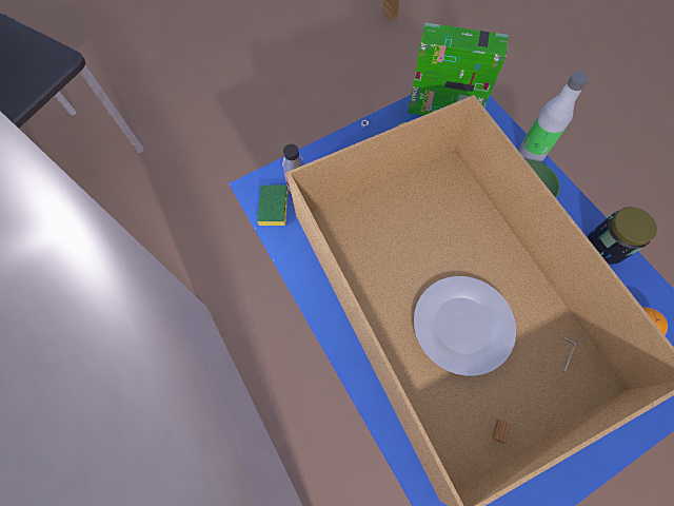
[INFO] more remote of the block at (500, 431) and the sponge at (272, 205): the sponge
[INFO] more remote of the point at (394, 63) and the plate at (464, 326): the point at (394, 63)
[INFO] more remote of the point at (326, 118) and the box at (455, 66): the point at (326, 118)
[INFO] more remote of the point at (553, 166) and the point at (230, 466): the point at (553, 166)
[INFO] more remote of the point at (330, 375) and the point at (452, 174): the point at (330, 375)
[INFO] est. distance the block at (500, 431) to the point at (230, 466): 0.477m
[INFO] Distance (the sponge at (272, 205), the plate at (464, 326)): 0.465m
